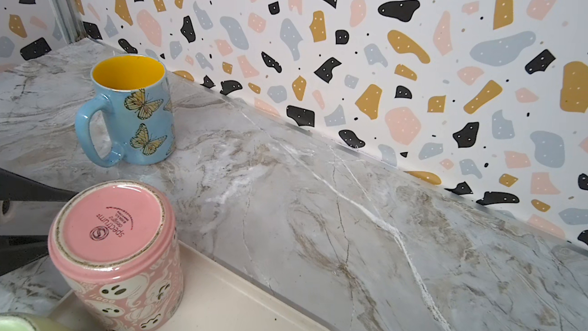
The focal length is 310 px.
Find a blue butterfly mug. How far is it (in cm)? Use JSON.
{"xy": [134, 114], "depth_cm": 37.0}
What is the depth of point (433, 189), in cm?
48.7
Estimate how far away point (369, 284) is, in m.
0.361
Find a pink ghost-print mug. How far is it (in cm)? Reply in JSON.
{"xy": [115, 242], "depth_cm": 22.3}
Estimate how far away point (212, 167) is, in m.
0.448
